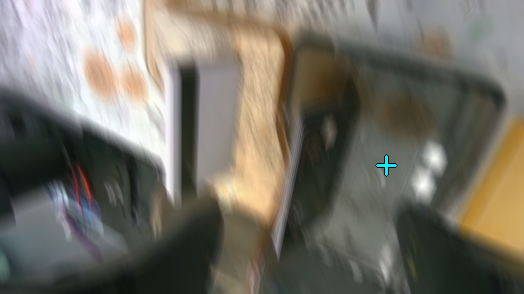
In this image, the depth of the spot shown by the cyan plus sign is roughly 20.7 cm.
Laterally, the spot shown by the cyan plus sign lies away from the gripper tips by 4.7 cm right.
